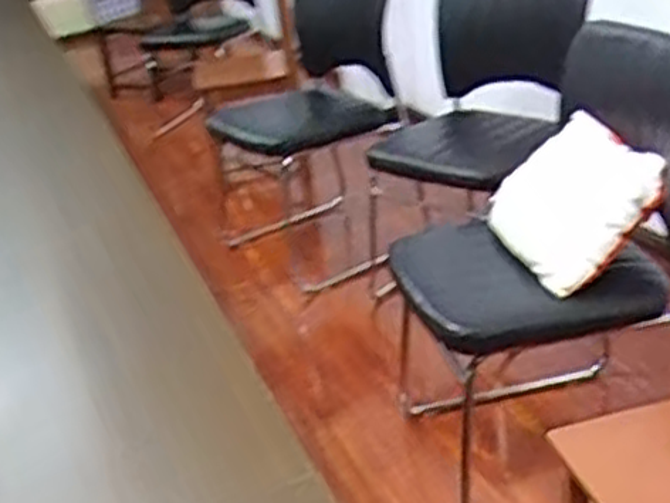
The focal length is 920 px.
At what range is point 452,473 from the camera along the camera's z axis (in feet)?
6.294

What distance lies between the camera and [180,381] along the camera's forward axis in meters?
1.395

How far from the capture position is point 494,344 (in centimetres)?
146.3

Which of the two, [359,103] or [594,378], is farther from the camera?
[359,103]

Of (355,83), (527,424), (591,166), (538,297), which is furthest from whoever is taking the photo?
(355,83)

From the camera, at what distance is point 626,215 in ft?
4.946

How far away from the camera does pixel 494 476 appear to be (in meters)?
1.962

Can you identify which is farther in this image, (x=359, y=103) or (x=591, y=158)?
(x=359, y=103)

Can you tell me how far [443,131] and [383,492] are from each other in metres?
1.007

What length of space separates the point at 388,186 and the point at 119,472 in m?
1.215

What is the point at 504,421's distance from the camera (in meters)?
2.021

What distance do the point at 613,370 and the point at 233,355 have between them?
3.170 feet

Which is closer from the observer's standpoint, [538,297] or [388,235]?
[538,297]

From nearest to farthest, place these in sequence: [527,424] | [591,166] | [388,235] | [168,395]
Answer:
[168,395] < [591,166] < [527,424] < [388,235]

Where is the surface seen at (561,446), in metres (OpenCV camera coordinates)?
(0.300, 0.259, 1.215)

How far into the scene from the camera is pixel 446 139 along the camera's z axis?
2.393 metres

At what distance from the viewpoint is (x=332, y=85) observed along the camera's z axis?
2.851 metres

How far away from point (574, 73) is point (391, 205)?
2.857ft

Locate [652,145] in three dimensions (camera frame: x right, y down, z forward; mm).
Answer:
(510, -170, 1475)

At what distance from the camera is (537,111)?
2.461 metres

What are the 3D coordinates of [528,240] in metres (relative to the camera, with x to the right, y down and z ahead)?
(0.340, -0.019, 1.609)

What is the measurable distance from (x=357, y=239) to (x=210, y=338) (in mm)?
1492

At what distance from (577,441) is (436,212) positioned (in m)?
1.414
